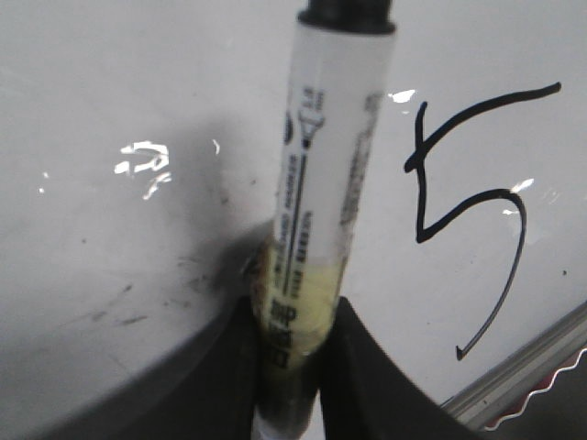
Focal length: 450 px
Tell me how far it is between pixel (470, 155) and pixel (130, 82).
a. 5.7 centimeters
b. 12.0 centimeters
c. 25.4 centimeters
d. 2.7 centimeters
b.
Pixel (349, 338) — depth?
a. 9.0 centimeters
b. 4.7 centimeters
a.
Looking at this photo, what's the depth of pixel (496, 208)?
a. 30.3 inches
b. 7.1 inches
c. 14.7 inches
b.
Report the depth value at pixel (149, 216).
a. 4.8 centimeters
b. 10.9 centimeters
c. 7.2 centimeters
b.
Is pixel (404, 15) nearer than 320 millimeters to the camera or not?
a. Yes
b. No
a.
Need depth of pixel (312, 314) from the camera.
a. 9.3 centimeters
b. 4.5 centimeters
a.
